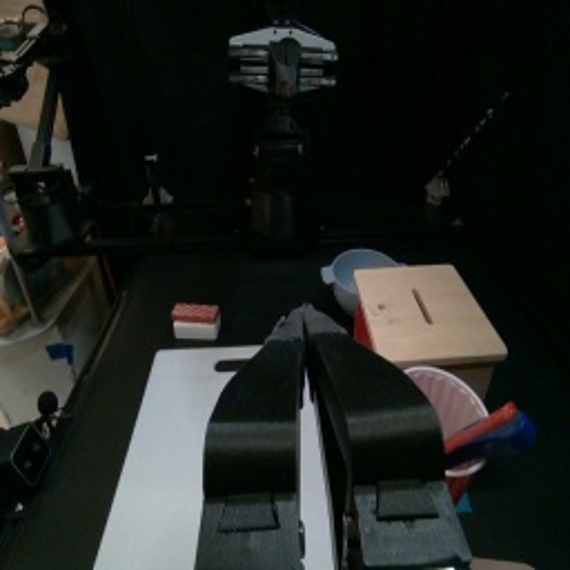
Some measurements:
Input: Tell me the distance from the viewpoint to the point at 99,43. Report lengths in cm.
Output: 73.7
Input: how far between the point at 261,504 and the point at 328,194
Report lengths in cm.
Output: 87.9
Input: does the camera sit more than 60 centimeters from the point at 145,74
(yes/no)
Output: yes
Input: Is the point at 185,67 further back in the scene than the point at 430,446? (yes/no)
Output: yes
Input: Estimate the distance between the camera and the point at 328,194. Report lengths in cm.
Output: 91.5
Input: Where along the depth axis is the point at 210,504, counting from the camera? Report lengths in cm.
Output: 7.1
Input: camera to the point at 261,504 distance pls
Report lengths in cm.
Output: 7.0
